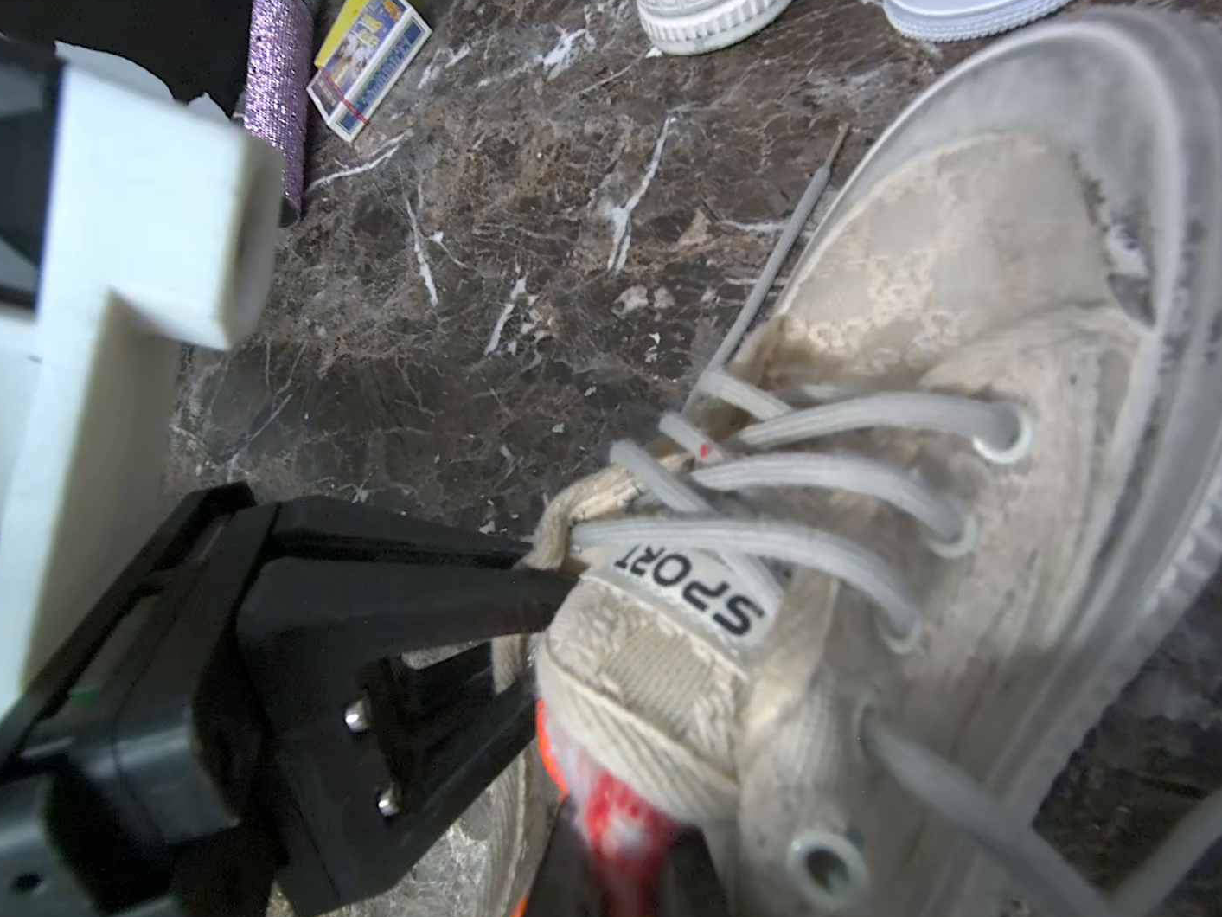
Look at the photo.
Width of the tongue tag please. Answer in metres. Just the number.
0.011

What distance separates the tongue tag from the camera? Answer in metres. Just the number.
0.094

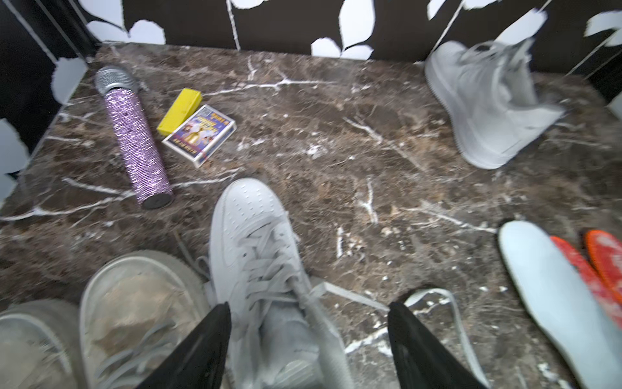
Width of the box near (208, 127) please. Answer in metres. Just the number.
0.087

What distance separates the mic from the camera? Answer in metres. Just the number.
0.321

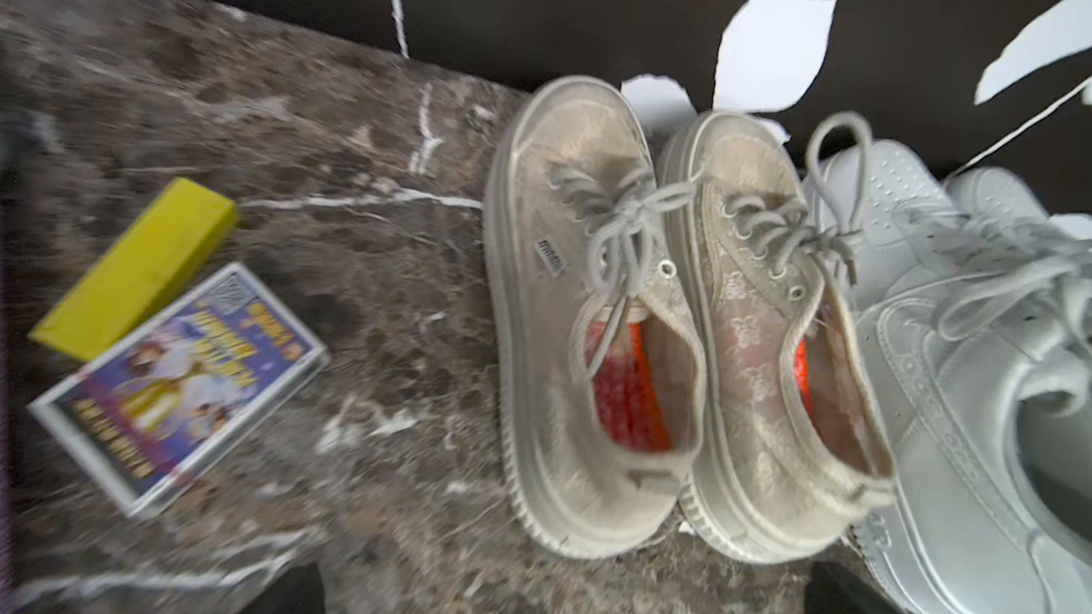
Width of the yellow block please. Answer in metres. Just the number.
0.035

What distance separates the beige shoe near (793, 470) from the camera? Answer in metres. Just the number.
0.200

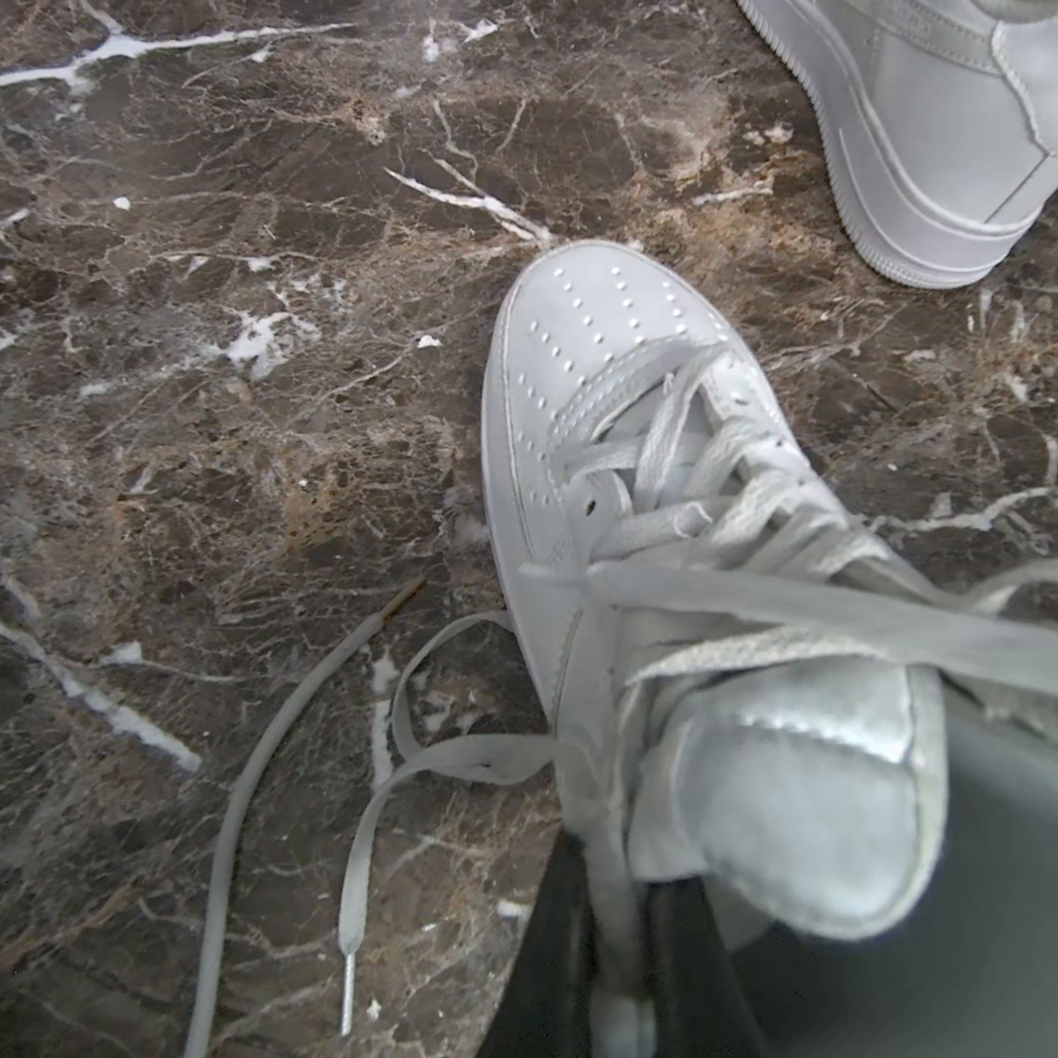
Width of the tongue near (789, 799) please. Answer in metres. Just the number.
0.037

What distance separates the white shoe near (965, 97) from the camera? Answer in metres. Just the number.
0.217

